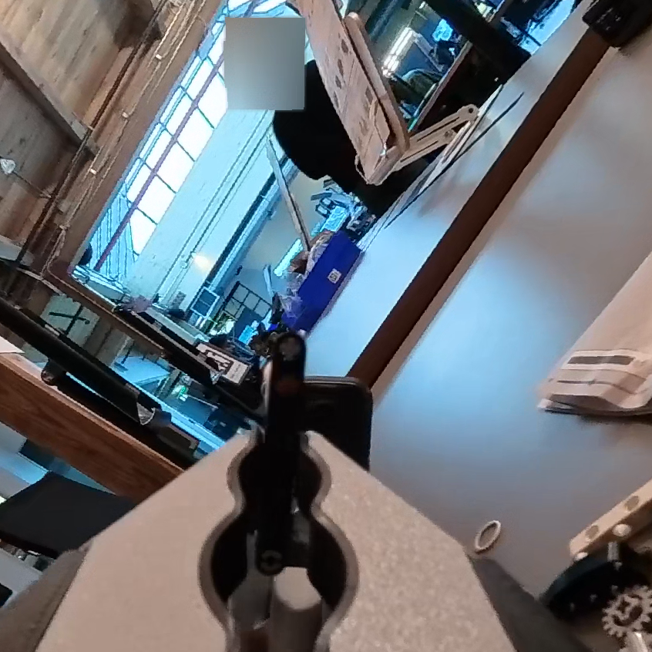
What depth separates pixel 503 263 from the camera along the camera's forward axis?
1.924 feet

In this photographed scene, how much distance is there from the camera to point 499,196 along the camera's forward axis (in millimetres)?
788

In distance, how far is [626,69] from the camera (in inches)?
25.40

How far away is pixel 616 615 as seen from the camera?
0.563 feet

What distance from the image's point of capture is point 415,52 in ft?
18.419

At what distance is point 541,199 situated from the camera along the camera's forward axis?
61.8 cm

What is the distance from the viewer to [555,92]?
0.800 metres
